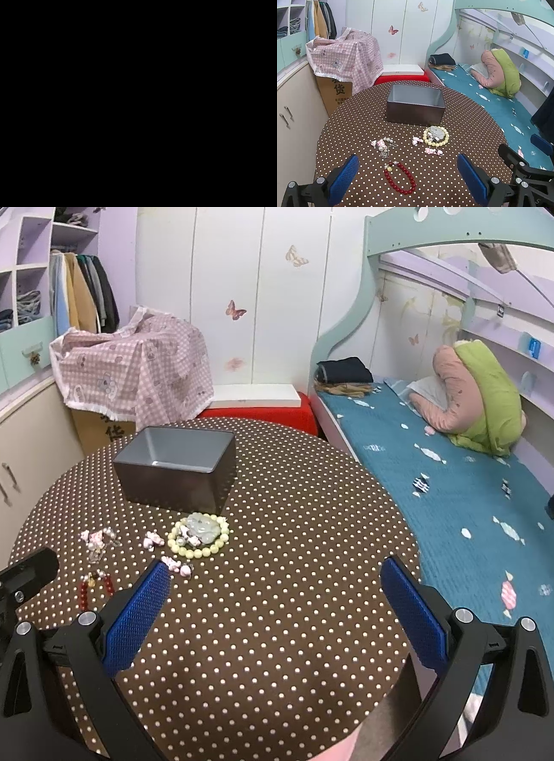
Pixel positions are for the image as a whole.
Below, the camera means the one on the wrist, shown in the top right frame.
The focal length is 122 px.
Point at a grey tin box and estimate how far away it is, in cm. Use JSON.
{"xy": [415, 105], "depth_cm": 28.9}
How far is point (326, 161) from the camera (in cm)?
22.1
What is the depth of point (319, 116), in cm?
94.4
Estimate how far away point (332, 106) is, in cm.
105.6
